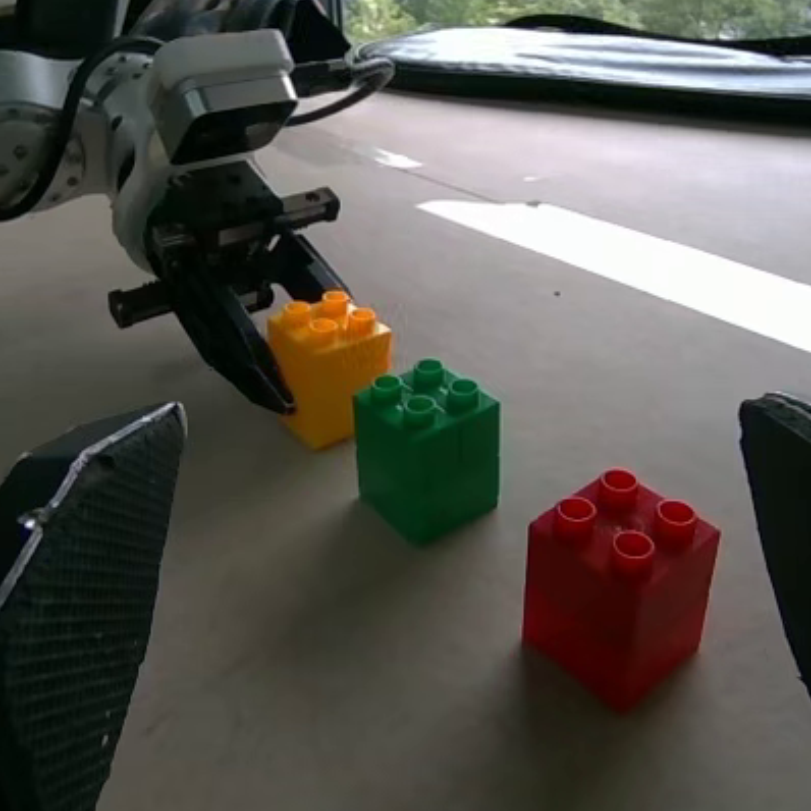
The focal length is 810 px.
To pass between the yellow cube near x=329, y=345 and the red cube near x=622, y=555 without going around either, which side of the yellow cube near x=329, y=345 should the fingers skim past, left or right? right
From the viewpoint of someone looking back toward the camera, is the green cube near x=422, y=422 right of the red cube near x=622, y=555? yes
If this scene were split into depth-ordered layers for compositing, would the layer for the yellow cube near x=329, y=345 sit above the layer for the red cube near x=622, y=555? no
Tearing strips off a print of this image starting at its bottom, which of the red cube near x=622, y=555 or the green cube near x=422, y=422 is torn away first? the red cube
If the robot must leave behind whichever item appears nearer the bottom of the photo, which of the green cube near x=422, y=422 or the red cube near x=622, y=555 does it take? the green cube
